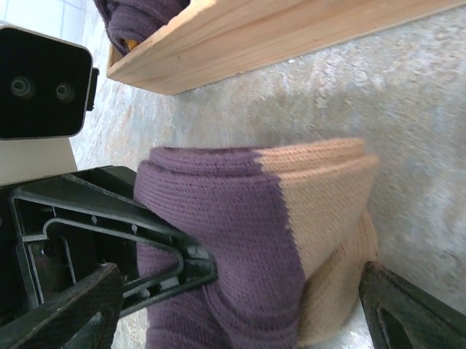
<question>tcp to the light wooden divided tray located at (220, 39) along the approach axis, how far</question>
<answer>64 millimeters</answer>
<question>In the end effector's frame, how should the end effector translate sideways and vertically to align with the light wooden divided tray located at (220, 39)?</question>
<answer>9 millimeters left, 72 millimeters up</answer>
